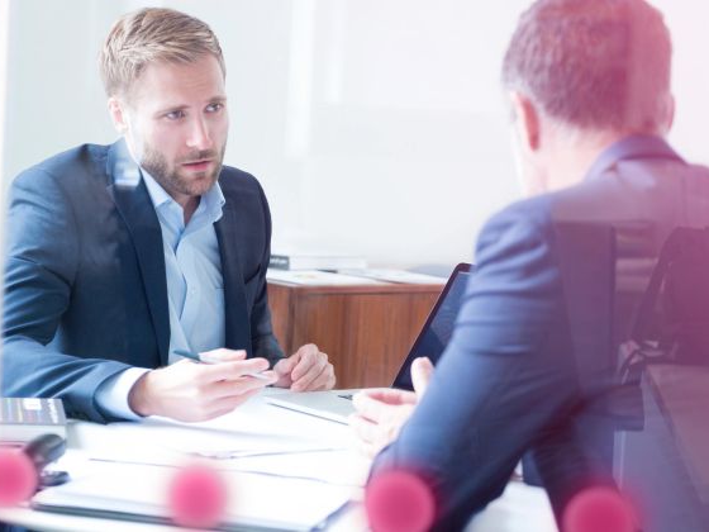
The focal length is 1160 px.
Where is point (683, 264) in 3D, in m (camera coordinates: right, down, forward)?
(0.36, 0.00, 1.28)

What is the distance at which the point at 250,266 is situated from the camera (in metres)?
1.91

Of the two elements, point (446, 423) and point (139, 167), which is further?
point (139, 167)

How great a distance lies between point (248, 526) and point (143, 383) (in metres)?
0.49

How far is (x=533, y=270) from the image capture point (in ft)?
3.91

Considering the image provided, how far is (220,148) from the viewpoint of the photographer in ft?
6.11

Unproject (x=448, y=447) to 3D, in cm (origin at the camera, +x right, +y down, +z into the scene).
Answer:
(10, 19, 123)

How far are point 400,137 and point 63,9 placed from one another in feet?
1.88

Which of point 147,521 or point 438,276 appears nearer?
point 147,521

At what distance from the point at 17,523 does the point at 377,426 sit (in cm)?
47

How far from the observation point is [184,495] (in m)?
1.43

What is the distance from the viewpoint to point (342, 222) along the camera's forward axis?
1703mm

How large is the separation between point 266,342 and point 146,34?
0.54 metres

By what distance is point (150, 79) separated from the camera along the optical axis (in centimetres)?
188

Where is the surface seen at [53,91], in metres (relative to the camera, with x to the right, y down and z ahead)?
(-0.47, -0.27, 1.83)

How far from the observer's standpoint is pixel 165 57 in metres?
1.89

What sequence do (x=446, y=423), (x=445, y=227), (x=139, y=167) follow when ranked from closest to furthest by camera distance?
(x=446, y=423), (x=445, y=227), (x=139, y=167)

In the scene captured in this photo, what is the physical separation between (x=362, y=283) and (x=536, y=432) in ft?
1.74

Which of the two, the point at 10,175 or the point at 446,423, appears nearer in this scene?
the point at 446,423

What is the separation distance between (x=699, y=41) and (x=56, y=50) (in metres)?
0.96

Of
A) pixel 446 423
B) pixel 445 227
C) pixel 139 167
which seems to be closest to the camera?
pixel 446 423

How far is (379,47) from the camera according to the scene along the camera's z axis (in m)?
1.65

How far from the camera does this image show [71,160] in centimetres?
191
